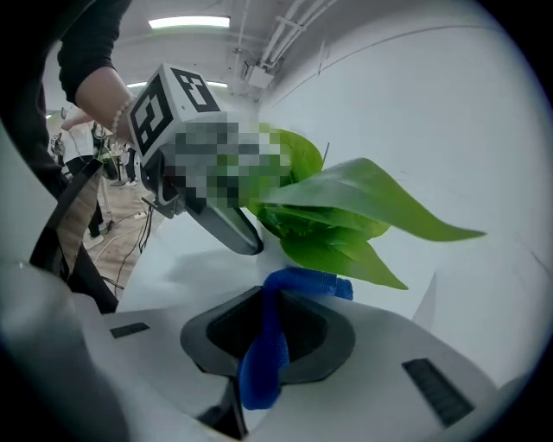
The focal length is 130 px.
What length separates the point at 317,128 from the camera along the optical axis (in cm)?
115.9

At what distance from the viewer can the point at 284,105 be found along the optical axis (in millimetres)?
1950

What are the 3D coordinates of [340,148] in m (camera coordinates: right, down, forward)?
(0.519, -0.573, 0.899)

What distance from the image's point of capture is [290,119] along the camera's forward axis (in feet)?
5.640

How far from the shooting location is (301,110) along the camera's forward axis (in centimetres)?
144.3

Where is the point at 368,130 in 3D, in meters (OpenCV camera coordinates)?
(0.618, -0.599, 0.658)

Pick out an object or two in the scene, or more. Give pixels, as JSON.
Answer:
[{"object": "blue cloth", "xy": [264, 363]}]

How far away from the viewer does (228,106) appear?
3654 millimetres

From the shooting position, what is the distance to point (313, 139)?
123.3 cm

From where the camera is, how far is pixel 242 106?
382.7cm

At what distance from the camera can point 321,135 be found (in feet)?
3.613
